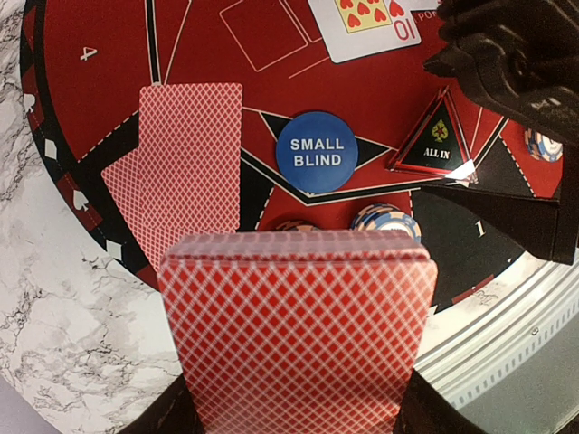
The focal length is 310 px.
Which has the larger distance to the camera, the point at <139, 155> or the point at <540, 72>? The point at <139, 155>
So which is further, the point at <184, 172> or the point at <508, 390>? The point at <508, 390>
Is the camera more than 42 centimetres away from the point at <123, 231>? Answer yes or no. No
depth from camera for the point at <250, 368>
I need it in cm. 7.0 centimetres
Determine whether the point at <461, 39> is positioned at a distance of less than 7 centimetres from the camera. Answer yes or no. Yes
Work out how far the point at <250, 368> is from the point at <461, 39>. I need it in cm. 8.4 centimetres
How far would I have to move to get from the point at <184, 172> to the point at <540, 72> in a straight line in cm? 17.6 centimetres
